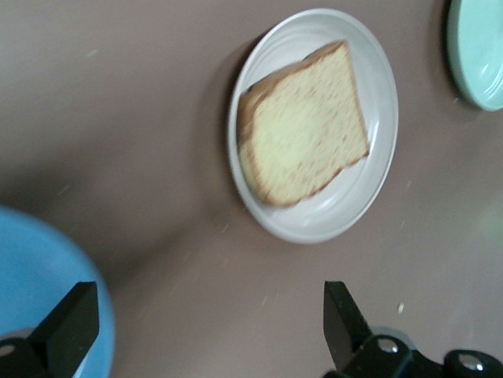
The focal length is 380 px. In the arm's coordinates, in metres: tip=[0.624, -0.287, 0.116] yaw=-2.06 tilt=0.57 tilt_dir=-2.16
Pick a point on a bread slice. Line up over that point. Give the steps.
Bread slice: pixel (302, 133)
Where the gripper would land: (124, 213)
Gap right in the picture ≈ 0.147 m
Gap up in the picture ≈ 0.048 m
Picture right, in the arm's axes = (cos(yaw), sin(yaw)) = (cos(-2.06), sin(-2.06)) = (-0.470, -0.883)
Picture up, in the arm's axes = (-sin(yaw), cos(yaw)) = (0.883, -0.470)
Move = gap right × picture right + gap up × picture up = 0.147 × (-0.470, -0.883) + 0.048 × (0.883, -0.470) = (-0.027, -0.152) m
Target = tip + move = (0.624, -0.287) + (-0.027, -0.152) = (0.597, -0.439) m
Distance to move = √((-0.027)² + (-0.152)²) = 0.154 m
Already lined up (within 0.02 m)? 0.154 ≥ 0.02, so no
